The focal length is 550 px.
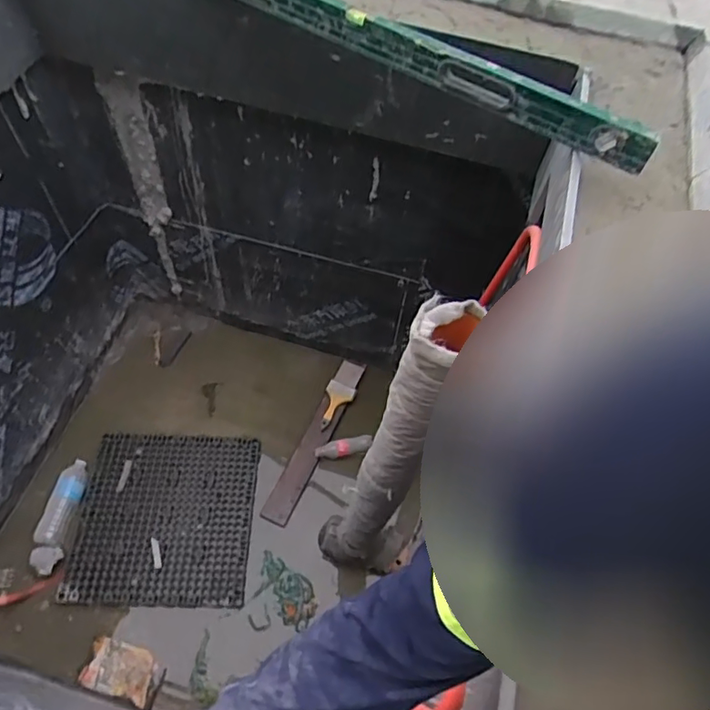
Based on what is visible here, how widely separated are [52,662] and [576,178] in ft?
5.559

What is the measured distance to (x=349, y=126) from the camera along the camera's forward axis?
119.7cm

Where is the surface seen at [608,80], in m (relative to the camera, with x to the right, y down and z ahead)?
(0.470, -0.508, 1.025)

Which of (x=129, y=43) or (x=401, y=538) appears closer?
(x=129, y=43)

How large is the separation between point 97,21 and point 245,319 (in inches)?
39.63

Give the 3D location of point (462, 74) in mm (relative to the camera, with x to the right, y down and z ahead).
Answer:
(168, -437, 861)

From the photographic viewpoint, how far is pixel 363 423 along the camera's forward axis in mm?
1850

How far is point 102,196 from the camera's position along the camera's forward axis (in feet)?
5.121

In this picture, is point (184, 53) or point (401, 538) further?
point (401, 538)

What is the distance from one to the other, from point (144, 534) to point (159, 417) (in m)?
0.430

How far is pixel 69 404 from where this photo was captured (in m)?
1.784

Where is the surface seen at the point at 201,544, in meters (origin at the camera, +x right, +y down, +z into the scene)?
(-0.447, 0.553, 1.613)

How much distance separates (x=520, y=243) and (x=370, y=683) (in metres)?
0.861

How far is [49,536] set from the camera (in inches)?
61.75

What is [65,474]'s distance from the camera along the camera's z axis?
5.333ft

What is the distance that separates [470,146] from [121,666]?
4.984 ft

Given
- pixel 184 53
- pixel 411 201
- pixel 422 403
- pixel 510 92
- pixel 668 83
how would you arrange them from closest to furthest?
pixel 422 403 → pixel 510 92 → pixel 668 83 → pixel 184 53 → pixel 411 201

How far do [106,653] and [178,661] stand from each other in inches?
7.44

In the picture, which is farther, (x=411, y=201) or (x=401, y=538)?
(x=401, y=538)

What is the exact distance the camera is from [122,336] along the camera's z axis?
6.371ft

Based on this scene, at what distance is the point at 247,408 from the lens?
6.361 feet

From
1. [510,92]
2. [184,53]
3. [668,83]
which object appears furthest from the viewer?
[184,53]

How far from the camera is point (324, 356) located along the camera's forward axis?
6.468 ft
